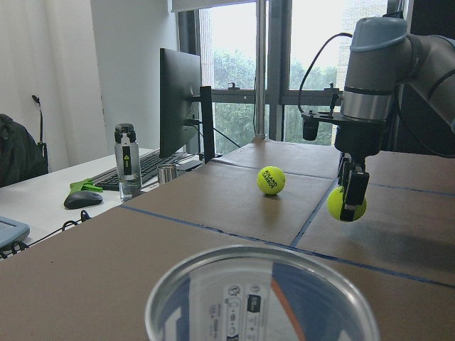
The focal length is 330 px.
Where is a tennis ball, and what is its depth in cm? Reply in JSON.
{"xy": [271, 180], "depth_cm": 76.1}
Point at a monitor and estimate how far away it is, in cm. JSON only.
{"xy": [180, 89], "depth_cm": 108.5}
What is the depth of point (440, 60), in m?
0.488
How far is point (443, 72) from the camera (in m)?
0.486
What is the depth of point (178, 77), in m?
1.049
